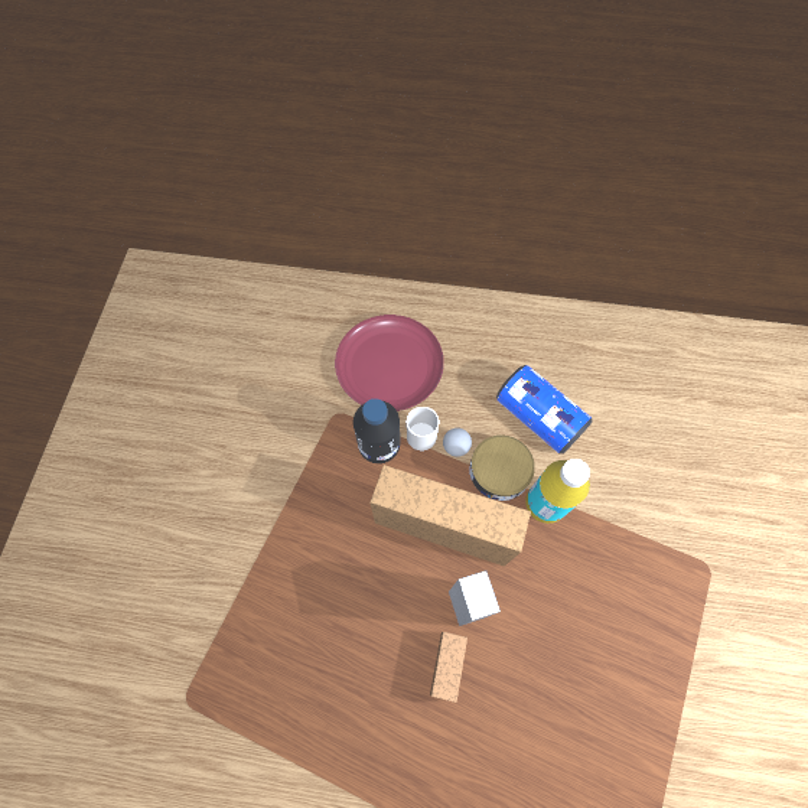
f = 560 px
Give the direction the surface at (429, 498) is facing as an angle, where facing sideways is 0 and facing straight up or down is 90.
90°
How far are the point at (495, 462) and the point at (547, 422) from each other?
0.088 m
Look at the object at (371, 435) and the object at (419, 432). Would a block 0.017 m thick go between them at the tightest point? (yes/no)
no
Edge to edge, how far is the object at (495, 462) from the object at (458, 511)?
0.033 m
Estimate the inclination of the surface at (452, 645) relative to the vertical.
90°
